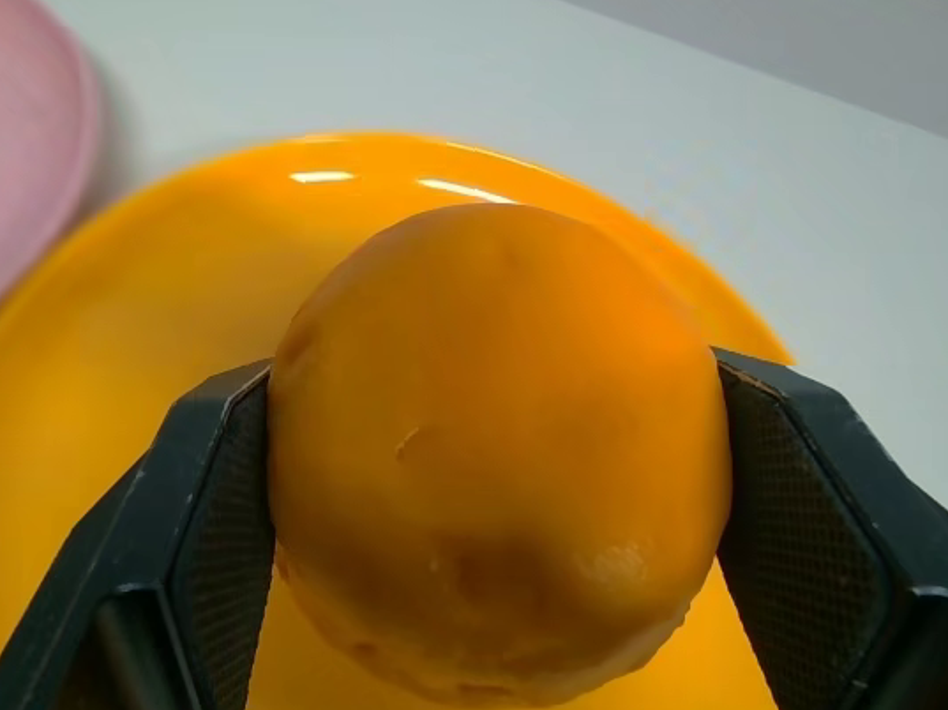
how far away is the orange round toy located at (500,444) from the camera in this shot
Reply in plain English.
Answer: The orange round toy located at (500,444) appears at a camera distance of 7 cm.
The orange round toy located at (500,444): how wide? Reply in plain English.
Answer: The true width of the orange round toy located at (500,444) is 5 cm.
